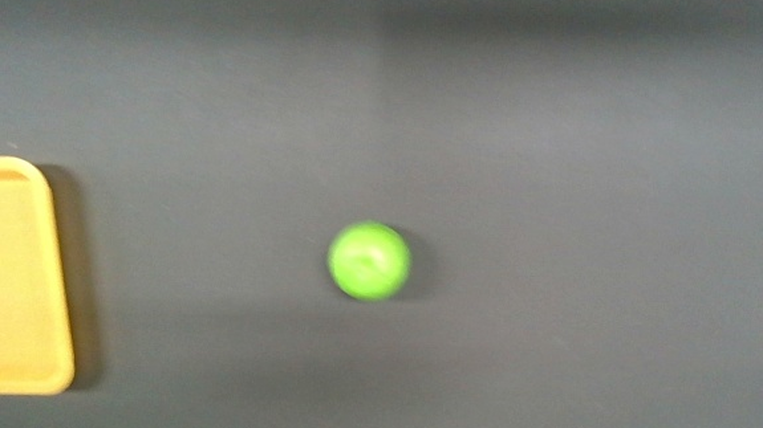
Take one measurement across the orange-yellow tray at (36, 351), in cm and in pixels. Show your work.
Physical span ≈ 25.3 cm
Edge pixels: (37, 170), (37, 392)
Span in the image = 392 - 170 = 222 px
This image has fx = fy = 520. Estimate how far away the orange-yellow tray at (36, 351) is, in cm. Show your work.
Depth = focal length * physical span / span in the image = 520 * 25.3 / 222 = 59.3 cm
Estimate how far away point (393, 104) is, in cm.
52.0
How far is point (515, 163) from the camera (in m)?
0.52
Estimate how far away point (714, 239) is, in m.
0.52
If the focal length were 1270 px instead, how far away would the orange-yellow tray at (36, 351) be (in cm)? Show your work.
Depth = focal length * physical span / span in the image = 1270 * 25.3 / 222 = 144.7 cm
